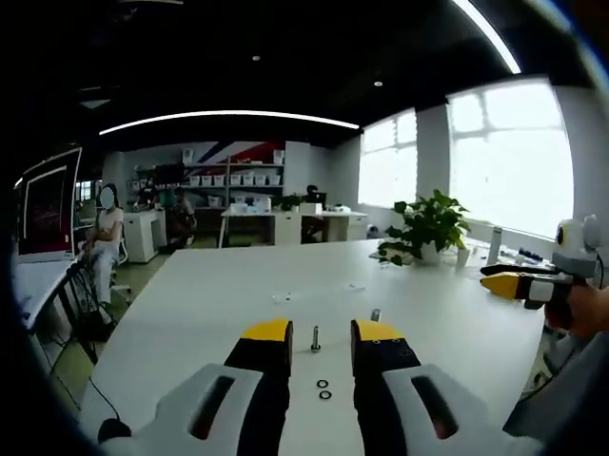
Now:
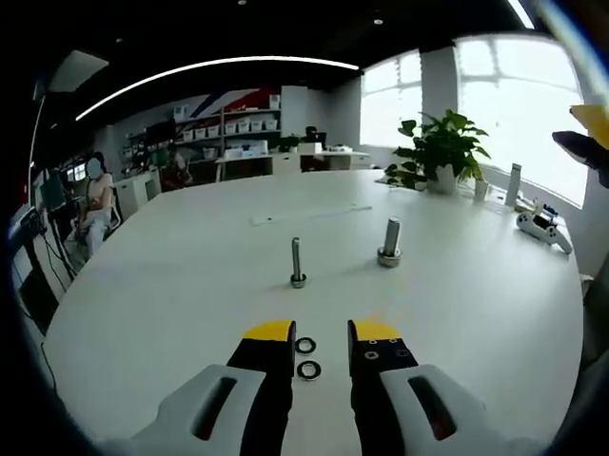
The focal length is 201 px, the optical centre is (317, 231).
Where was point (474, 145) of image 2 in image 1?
[457, 220]
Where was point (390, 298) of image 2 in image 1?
hidden
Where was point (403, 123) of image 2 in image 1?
[395, 204]
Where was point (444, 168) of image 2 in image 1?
[429, 244]
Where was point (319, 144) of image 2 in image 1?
[319, 205]
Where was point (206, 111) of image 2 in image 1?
[213, 159]
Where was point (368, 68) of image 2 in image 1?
[368, 127]
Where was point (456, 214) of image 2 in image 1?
[434, 287]
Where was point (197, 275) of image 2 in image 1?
hidden
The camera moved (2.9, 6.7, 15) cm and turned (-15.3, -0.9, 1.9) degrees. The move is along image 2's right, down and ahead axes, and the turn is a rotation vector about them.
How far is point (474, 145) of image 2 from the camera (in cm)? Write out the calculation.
Match in image 1: (457, 220)
Lens distortion: too large to triangulate
Estimated depth ≈ 54.8 cm
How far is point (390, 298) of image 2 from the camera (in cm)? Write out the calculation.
Match in image 1: hidden, so can't triangulate
Estimated depth ≈ 20.0 cm
